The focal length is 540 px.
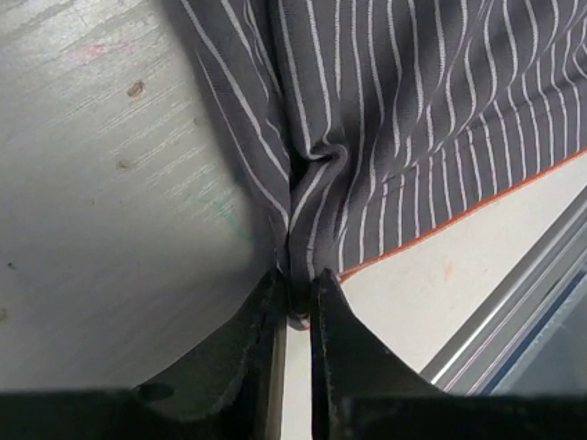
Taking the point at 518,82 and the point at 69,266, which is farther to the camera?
the point at 518,82

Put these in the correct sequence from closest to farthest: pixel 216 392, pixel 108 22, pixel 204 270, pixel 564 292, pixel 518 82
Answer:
pixel 216 392 → pixel 108 22 → pixel 204 270 → pixel 518 82 → pixel 564 292

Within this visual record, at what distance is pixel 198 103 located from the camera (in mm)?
113

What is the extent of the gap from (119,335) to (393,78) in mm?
93

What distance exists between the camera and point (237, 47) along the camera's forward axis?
4.20 inches

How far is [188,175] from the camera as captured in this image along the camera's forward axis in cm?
12.0

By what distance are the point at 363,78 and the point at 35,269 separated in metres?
0.085

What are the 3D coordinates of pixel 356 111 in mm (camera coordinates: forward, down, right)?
(138, -28, 16)

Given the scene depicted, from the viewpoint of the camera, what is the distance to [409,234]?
167mm

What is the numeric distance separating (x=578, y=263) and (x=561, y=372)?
12.2cm

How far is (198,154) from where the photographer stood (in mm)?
119

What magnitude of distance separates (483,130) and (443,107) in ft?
0.088

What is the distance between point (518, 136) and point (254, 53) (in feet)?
0.359

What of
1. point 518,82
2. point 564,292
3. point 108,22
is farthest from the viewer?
point 564,292

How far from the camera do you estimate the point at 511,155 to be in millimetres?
181

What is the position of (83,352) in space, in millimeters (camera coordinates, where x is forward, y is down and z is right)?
(123, 29, -46)

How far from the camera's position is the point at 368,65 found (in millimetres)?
134

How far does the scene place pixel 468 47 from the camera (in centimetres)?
14.9

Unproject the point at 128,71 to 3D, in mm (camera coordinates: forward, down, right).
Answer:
(101, -28, -31)

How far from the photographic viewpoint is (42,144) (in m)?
0.098

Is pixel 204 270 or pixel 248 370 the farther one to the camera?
pixel 204 270

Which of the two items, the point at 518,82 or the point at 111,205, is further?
the point at 518,82

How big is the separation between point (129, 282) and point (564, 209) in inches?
9.44
